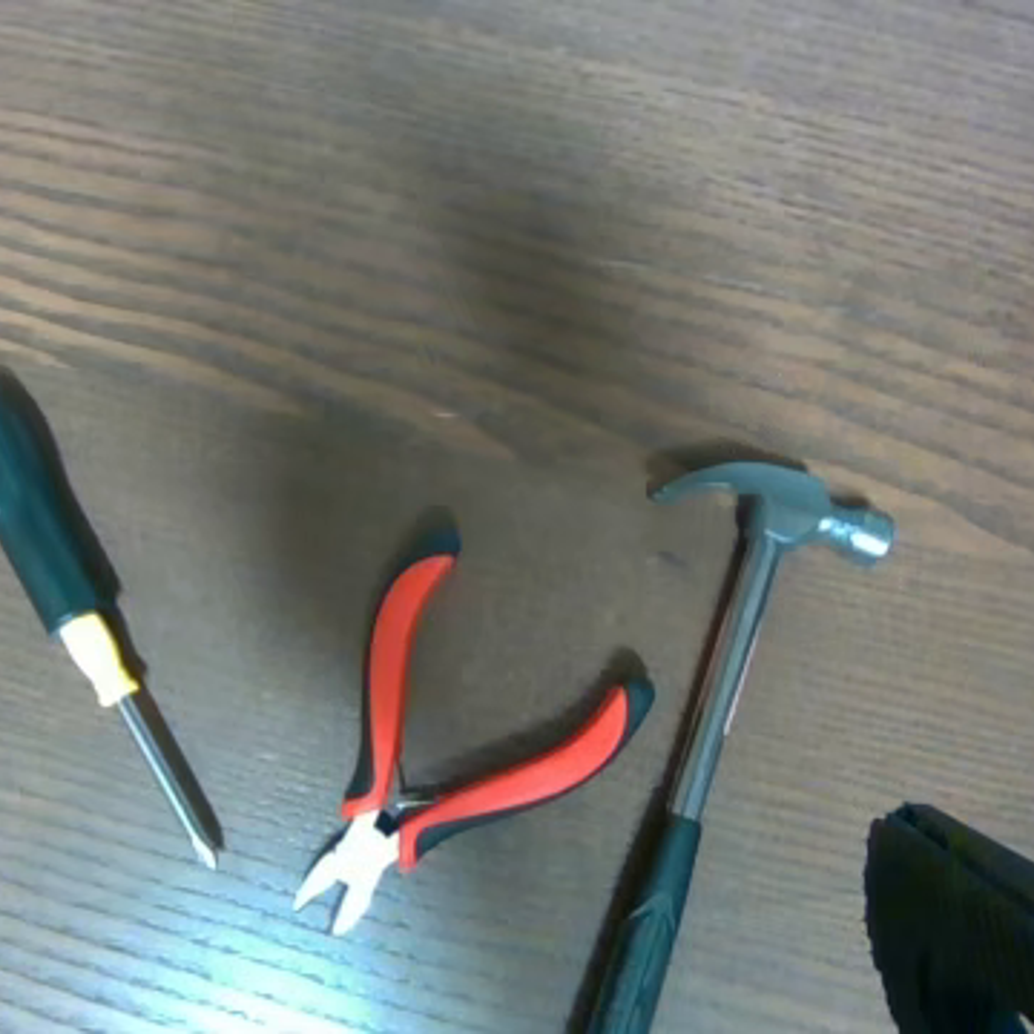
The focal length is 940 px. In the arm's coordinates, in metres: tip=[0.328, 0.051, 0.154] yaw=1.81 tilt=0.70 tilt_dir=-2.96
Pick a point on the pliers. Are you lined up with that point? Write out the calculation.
Pliers: pixel (394, 831)
Going straight down, the gripper lands at: (386, 786)
Offset right in the image ≈ 0.002 m
Offset up in the image ≈ -0.011 m
Image right, in the arm's axes = (cos(yaw), sin(yaw)) = (cos(1.81), sin(1.81)) = (-0.237, 0.972)
Image up, in the arm's axes = (-sin(yaw), cos(yaw)) = (-0.972, -0.237)
Move = offset right × image right + offset up × image up = 0.002 × (-0.237, 0.972) + (-0.011) × (-0.972, -0.237) = (0.010, 0.005) m
Target = tip + move = (0.328, 0.051) + (0.010, 0.005) = (0.338, 0.056) m
Distance to move = √(0.010² + 0.005²) = 0.011 m
Lined up (within 0.02 m)? 0.011 < 0.02, so yes
